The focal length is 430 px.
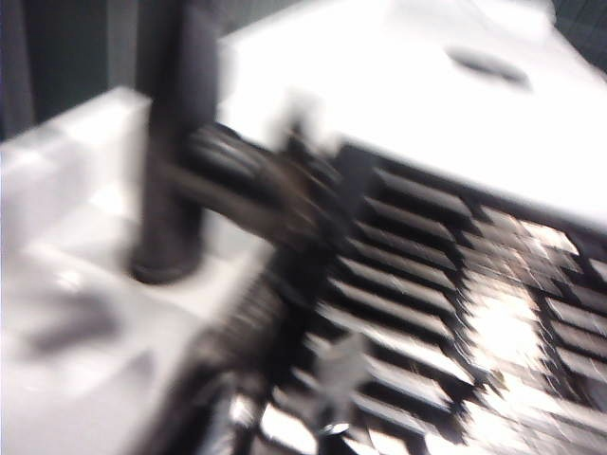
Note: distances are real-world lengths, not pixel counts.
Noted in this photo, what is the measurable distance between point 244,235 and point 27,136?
0.128 metres

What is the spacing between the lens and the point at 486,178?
0.437 m

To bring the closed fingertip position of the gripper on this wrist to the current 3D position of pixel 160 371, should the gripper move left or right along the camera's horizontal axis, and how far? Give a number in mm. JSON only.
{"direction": "left", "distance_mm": 59}

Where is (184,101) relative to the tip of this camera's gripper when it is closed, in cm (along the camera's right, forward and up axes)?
(-4.2, 8.0, 8.9)

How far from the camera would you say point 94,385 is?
7.28 inches

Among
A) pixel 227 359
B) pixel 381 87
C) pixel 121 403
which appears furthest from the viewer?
pixel 381 87

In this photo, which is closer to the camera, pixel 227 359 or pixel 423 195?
pixel 227 359

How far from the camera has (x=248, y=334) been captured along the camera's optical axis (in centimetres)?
21.9

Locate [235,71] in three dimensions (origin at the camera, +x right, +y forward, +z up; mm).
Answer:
(-74, 418, 152)

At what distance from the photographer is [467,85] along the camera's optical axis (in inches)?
26.91

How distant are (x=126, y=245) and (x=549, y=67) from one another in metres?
0.998

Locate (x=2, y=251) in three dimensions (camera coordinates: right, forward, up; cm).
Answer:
(-15.1, 21.1, -1.1)

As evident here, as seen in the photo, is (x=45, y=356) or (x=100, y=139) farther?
(x=100, y=139)

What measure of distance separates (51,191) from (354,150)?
253 mm

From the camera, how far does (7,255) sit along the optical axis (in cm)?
21.4

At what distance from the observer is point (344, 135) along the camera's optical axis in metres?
0.430

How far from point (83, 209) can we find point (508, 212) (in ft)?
1.141

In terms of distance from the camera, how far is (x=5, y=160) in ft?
0.667

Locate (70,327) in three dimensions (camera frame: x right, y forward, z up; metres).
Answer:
(-0.113, 0.202, -0.046)

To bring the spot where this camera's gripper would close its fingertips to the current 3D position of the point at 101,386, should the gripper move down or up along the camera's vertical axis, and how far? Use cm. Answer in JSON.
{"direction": "down", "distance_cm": 3.0}

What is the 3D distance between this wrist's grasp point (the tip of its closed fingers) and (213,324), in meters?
0.131

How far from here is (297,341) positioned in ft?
0.795

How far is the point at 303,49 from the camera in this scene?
0.631 metres

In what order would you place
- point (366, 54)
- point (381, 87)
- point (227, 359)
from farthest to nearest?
point (366, 54), point (381, 87), point (227, 359)

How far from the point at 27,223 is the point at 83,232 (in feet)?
0.097

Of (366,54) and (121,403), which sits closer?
(121,403)

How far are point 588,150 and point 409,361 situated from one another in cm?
48.2
